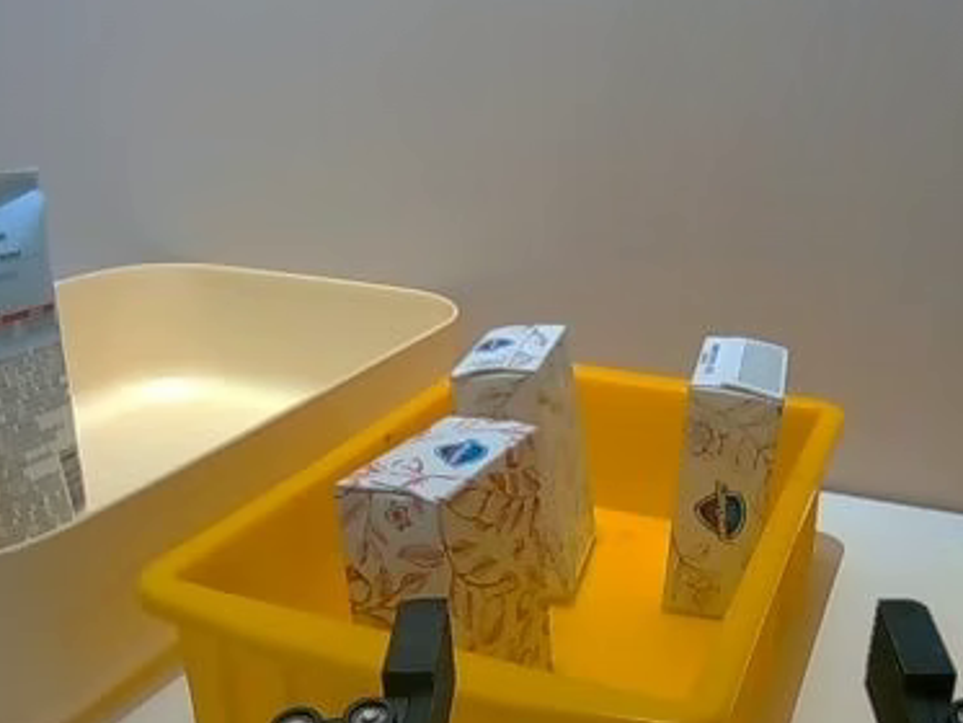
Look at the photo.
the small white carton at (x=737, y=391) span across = 3 cm
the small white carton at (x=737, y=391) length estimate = 11 cm
